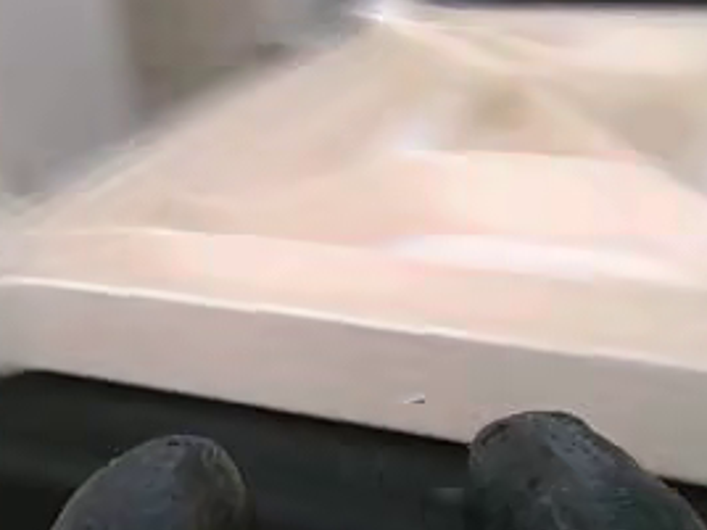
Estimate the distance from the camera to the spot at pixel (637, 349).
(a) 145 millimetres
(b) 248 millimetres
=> (b) 248 millimetres
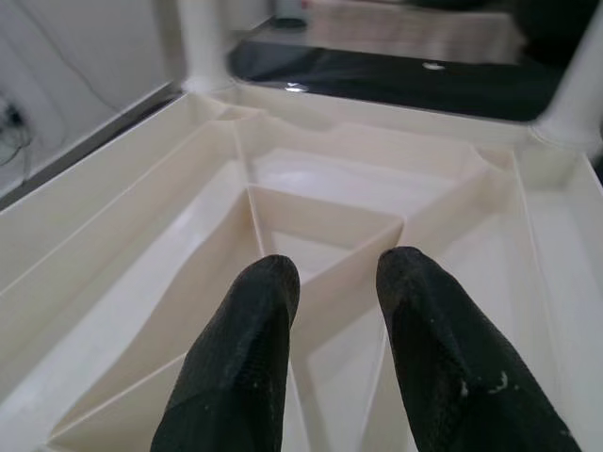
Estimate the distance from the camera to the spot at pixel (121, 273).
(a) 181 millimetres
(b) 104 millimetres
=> (a) 181 millimetres
